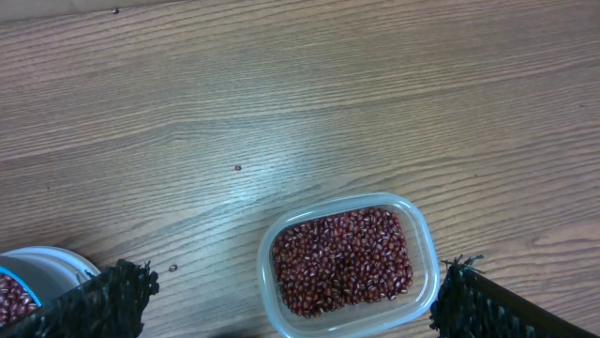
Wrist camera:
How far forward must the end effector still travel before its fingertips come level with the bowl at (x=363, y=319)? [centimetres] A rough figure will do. 12 centimetres.
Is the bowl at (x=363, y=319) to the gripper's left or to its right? Right.
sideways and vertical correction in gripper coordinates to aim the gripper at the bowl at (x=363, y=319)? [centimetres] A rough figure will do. Right by 6 centimetres / down by 17 centimetres.
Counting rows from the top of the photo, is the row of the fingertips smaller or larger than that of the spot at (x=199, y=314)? Smaller.
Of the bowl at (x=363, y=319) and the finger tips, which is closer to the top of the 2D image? The finger tips.
